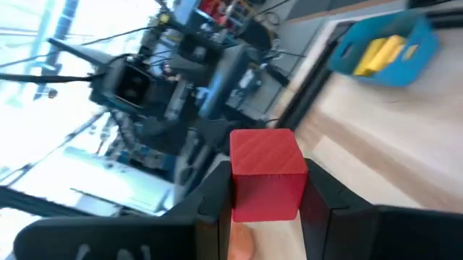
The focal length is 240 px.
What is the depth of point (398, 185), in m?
0.303
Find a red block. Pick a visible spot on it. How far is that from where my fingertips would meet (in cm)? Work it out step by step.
Where the fingertips would meet: pixel (256, 171), depth ≈ 10.9 cm
Red block: pixel (269, 166), depth ≈ 8.9 cm
Forward = object depth - fingertip depth = 8.9 - 10.9 = -2.0 cm
Right of the fingertips ≈ 0.3 cm
Down from the fingertips ≈ -0.5 cm
Distance = sqrt(forward^2 + right^2 + down^2) = sqrt((-2.0)^2 + 0.3^2 + (-0.5)^2) = 2.1 cm
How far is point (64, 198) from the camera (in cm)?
375.2
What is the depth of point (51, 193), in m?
3.732
